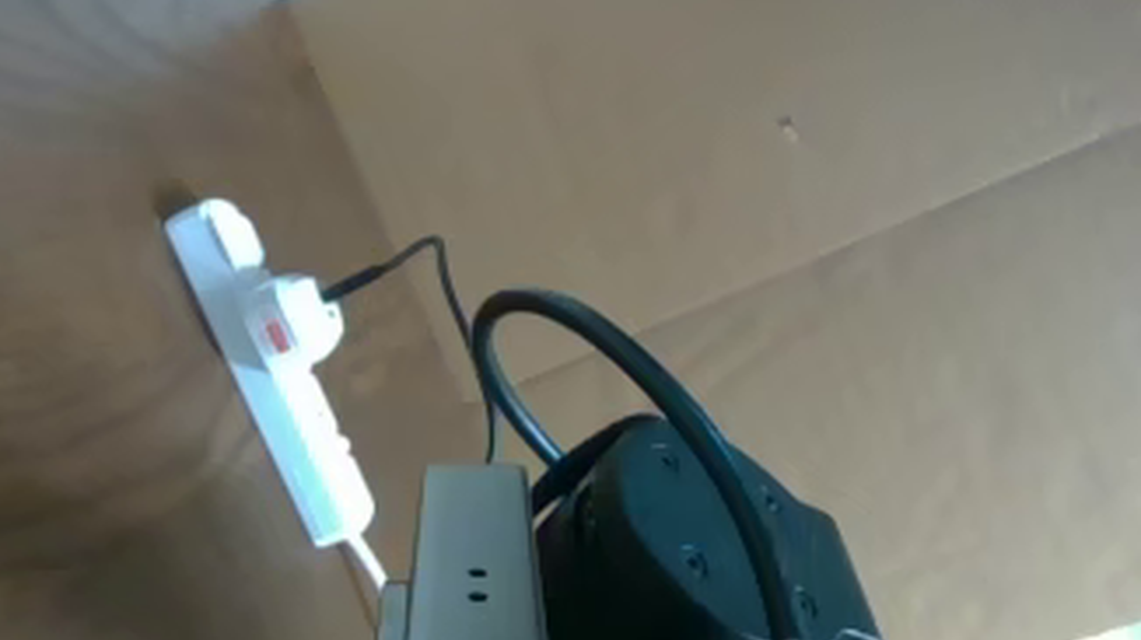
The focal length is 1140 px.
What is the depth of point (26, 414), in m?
0.45
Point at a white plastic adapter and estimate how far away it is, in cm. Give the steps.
Pixel: (278, 326)
Opposite edges: (216, 199), (369, 517)
Apparent size = sqrt((369 - 216)**2 + (517 - 199)**2) = 353 px
Actual size ~ 20.4 cm
Distance from the camera = focal length * actual size / apparent size = 1140 * 20.4 / 353 = 65.9 cm
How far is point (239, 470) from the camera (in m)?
0.61
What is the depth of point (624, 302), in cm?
101.3
